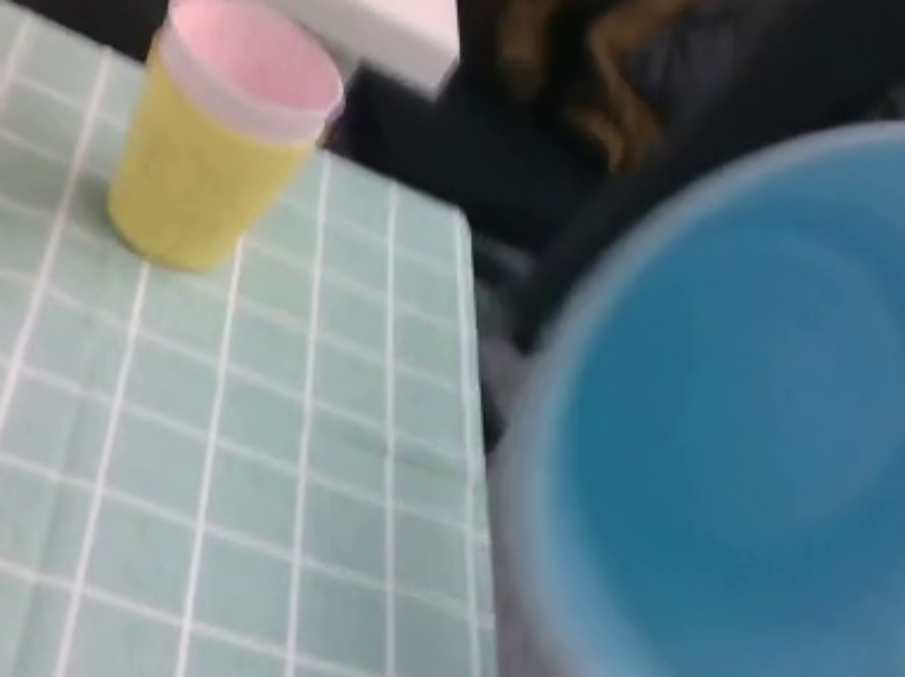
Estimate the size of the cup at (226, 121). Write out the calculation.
Physical span ≈ 11.5 cm
Edges: (167, 263), (272, 12)
Span in pixels = √((272 - 167)² + (263 - 12)²) = 272 px
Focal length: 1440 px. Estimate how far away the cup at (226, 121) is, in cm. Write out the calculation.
Depth = focal length × physical span / span in pixels = 1440 × 11.5 / 272 = 60.9 cm
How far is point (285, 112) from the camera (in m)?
0.563
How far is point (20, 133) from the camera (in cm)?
63.5
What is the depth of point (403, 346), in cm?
67.7
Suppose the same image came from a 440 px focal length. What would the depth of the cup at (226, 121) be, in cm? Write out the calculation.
Depth = focal length × physical span / span in pixels = 440 × 11.5 / 272 = 18.6 cm
